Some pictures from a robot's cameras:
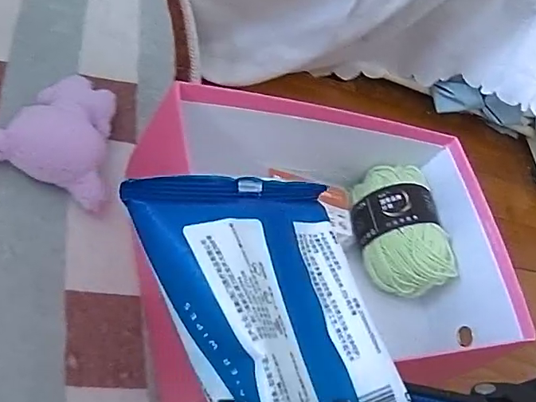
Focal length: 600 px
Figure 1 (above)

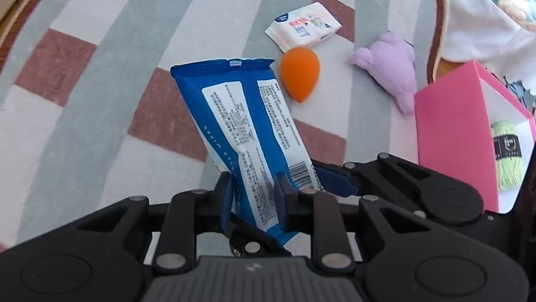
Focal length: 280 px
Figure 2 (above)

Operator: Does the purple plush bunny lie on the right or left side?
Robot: right
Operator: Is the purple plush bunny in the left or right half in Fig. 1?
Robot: left
